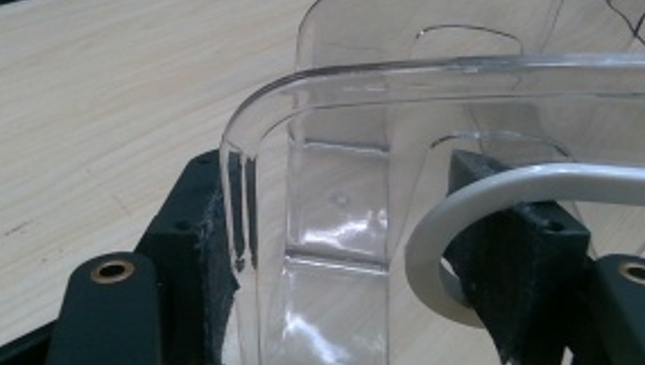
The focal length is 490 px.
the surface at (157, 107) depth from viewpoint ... 29.9 centimeters.
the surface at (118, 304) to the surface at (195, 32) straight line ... 34.7 centimeters.
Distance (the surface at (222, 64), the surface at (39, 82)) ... 12.1 centimeters.
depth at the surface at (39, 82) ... 31.3 centimeters.
